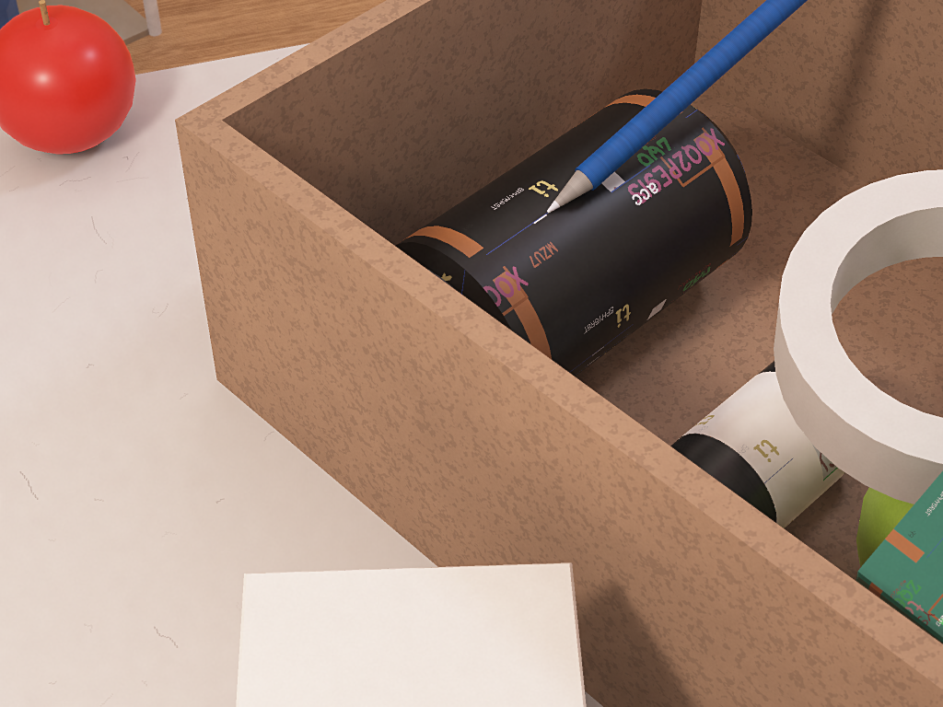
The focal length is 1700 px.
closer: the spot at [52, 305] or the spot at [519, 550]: The spot at [519, 550].
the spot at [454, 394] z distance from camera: 483 millimetres.
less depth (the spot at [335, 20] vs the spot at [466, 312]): The spot at [466, 312].
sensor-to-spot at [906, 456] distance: 457 millimetres.
